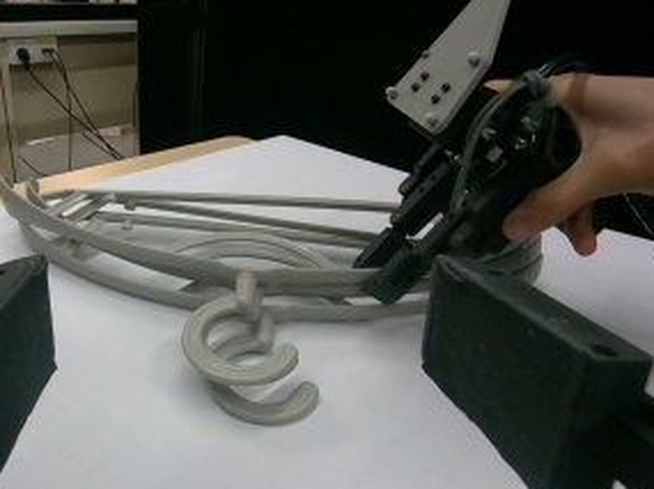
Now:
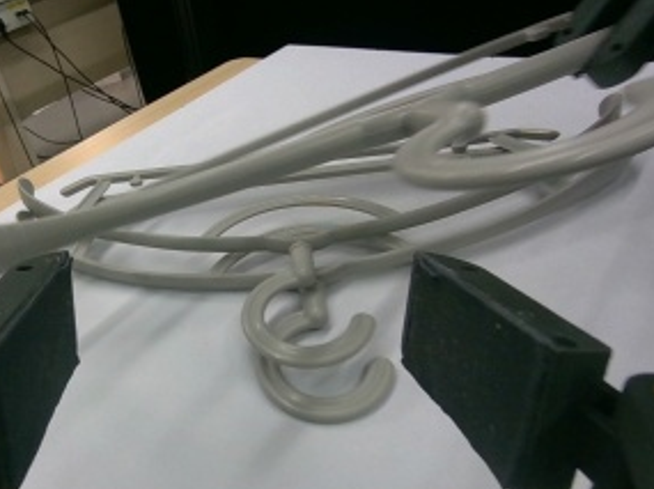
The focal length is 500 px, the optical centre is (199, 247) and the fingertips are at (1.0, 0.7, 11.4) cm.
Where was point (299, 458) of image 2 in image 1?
[240, 452]
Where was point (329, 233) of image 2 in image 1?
[275, 269]
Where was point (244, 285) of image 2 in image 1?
[195, 304]
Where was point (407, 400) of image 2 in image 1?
[328, 418]
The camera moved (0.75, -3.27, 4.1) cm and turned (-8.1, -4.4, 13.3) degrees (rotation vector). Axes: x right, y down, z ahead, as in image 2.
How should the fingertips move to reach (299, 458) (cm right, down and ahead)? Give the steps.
In image 1: (240, 452)
Lens distortion: small
Corrected for the turn = (240, 452) rotated by (8.1, 4.4, -13.3) degrees = (313, 357)
Shift in y = 357 - 458 = -101 px
Pixels from centre = 357 - 247 = 110 px
Depth = (focal length * move down - pixels from centre * move ahead) / shift = (500 * (-3.27) - 110 * 4.1) / (-101) = (-1635 - 451) / (-101) = -2086 / (-101) = 20.7 cm
Right of the camera = (x - centre x) * depth / focal length = (299 - 199) * 20.7 / 500 = 4.1 cm
Down from the camera = (y - centre y) * depth / focal length = (458 - 247) * 20.7 / 500 = 8.7 cm
Offset = (right, down, depth) - fingertips = (4.1, 8.7, 20.7) - (1.0, 0.7, 11.4) = (3.1, 8.0, 9.3) cm
Would closing now pinch that exact spot? no
